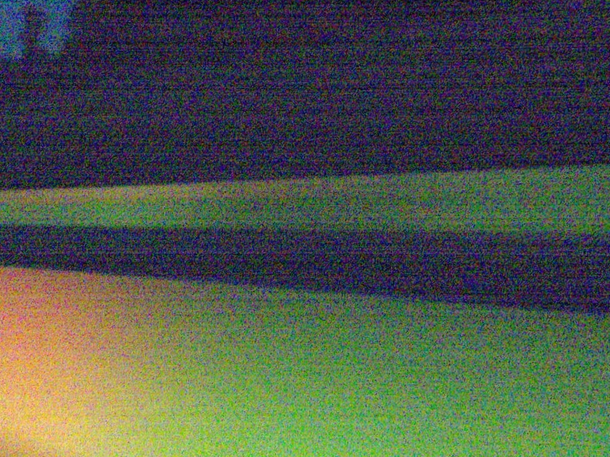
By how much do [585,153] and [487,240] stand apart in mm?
22317

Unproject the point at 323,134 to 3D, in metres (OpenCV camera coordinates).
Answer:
(0.83, -4.38, 33.55)

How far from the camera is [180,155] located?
37865 millimetres

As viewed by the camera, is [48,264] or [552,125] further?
[552,125]

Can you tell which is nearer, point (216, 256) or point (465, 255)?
point (465, 255)

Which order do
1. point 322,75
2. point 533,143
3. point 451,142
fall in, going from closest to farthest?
point 533,143
point 451,142
point 322,75

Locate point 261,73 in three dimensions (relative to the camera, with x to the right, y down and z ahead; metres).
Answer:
(-2.83, -9.61, 44.23)

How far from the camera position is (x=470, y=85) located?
32183mm

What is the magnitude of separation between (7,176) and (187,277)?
1816 inches

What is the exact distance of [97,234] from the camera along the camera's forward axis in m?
5.69

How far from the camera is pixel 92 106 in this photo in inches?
2080

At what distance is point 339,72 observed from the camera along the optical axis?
39.4 metres

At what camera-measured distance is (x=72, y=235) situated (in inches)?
233

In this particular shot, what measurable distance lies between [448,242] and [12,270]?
380 cm

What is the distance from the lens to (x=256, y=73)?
43.4 m

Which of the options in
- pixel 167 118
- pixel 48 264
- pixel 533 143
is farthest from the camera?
pixel 167 118

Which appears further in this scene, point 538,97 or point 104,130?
point 104,130

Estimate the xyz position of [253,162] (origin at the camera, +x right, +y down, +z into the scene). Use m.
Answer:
(-2.52, -3.10, 33.63)

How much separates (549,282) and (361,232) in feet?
4.07

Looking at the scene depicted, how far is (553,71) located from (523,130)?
4.32 metres

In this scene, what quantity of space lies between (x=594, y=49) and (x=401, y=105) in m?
8.17

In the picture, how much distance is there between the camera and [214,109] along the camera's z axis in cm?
4206

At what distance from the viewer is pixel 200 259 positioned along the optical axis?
499cm
